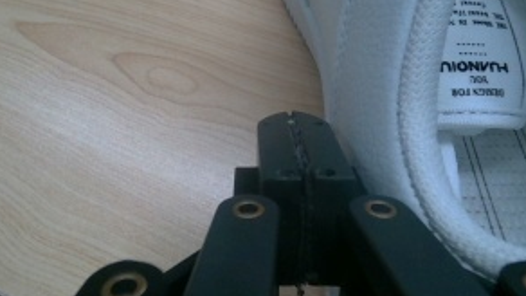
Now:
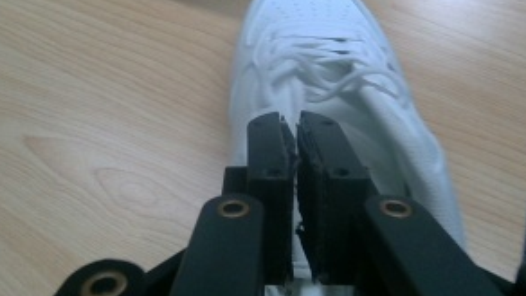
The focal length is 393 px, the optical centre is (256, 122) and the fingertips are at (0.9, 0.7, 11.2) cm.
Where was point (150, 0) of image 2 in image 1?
out of view
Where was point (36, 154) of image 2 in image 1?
[34, 41]
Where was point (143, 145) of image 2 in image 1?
[171, 27]
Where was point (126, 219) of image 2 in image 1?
[162, 108]
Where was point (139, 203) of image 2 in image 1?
[175, 90]
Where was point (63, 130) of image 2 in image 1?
[66, 14]
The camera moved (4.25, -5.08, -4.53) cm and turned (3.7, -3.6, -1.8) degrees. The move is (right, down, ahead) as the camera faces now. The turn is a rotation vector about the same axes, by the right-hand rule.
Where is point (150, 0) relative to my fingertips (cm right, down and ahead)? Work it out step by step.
Match in image 1: out of view, so can't triangulate
Estimated depth ≈ 32.8 cm
Right of the camera = (x − centre x) × depth / focal length = (150 − 256) × 32.8 / 393 = -8.8 cm
Down from the camera = (y − centre y) × depth / focal length = (0 − 122) × 32.8 / 393 = -10.2 cm
Offset = (right, down, depth) − fingertips = (-8.8, -10.2, 32.8) − (0.9, 0.7, 11.2) = (-9.7, -10.9, 21.6) cm
Between the fingers? no
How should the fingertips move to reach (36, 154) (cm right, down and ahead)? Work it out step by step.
Match in image 1: (34, 41)
Lens distortion: small
Corrected for the turn = (34, 41) rotated by (-3.7, 3.6, 1.8) degrees = (70, 63)
Shift in y = 63 − 154 = -91 px
Pixels from centre = 63 − 122 = -59 px
Depth = (focal length × move down − pixels from centre × move ahead) / shift = (393 × (-5.08) − (-59) × (-4.53)) / (-91) = (-1996.44 − 267.27) / (-91) = -2263.71 / (-91) = 24.9 cm
Right of the camera = (x − centre x) × depth / focal length = (36 − 256) × 24.9 / 393 = -13.9 cm
Down from the camera = (y − centre y) × depth / focal length = (154 − 122) × 24.9 / 393 = 2.0 cm
Offset = (right, down, depth) − fingertips = (-13.9, 2.0, 24.9) − (0.9, 0.7, 11.2) = (-14.8, 1.3, 13.7) cm
Between the fingers? no
